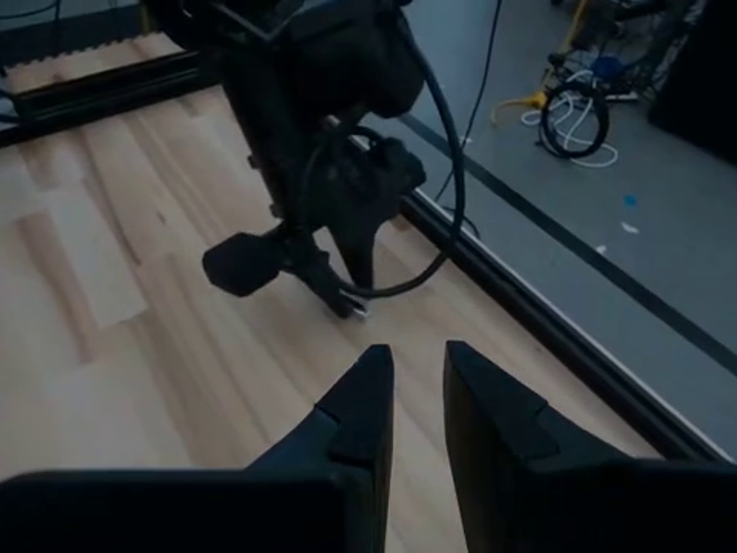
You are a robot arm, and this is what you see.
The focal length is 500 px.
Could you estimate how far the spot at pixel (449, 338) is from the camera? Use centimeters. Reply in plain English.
41.3 centimetres.
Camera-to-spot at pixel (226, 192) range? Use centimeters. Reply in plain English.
It's about 51.3 centimetres away.
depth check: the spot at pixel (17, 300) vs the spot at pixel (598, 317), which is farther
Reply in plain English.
Farther: the spot at pixel (598, 317)
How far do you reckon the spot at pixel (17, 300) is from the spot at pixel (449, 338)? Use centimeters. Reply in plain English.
Straight line: 36.3 centimetres.
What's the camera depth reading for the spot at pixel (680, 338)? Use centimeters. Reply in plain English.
The spot at pixel (680, 338) sits about 144.0 centimetres away.
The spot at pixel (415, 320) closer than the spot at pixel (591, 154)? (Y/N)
Y
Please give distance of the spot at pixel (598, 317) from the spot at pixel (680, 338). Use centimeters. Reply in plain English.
About 23.0 centimetres, straight-line.
